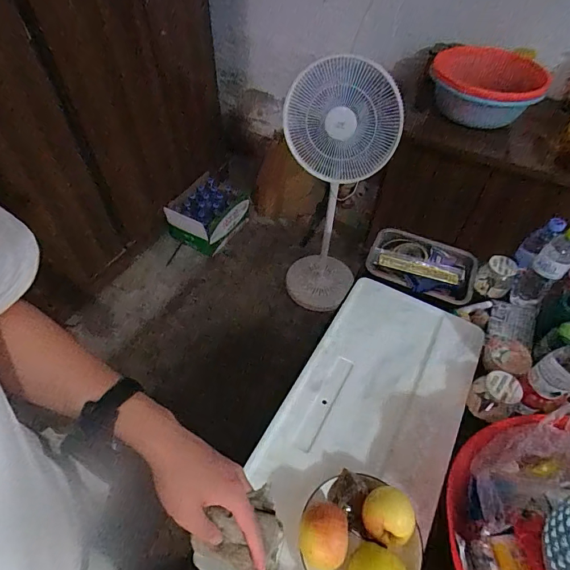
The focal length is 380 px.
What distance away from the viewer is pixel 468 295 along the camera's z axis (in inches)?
34.99

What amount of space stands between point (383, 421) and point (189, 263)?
56.95 inches

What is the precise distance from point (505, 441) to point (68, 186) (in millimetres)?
1714

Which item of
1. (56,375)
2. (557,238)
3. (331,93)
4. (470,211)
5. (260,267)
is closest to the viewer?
(56,375)

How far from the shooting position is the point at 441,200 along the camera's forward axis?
5.136 ft

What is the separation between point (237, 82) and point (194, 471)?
2.265m

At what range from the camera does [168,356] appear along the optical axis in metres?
1.719

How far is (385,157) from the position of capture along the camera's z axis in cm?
117.8

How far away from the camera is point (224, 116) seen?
2374 millimetres

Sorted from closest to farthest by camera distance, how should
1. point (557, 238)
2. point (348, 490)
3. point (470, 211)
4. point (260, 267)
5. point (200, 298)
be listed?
point (348, 490) < point (557, 238) < point (470, 211) < point (200, 298) < point (260, 267)

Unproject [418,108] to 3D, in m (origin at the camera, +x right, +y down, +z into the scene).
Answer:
(0.496, -0.652, 1.418)

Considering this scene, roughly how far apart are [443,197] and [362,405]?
1.129m

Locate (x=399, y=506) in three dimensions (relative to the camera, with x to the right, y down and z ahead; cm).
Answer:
(16.1, 31.1, 53.9)

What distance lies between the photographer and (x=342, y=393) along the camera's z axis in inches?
28.89

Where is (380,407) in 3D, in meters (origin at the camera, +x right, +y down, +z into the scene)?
(0.180, 0.229, 0.719)

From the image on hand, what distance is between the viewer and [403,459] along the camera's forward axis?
2.152 ft

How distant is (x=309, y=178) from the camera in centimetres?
231.4

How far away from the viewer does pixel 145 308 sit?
5.846ft

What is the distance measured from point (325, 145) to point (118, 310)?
1.191 m

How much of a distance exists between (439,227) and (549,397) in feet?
3.608

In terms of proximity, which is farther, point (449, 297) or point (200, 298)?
point (200, 298)

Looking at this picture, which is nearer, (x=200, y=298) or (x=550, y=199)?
(x=550, y=199)

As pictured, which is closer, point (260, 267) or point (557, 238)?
point (557, 238)
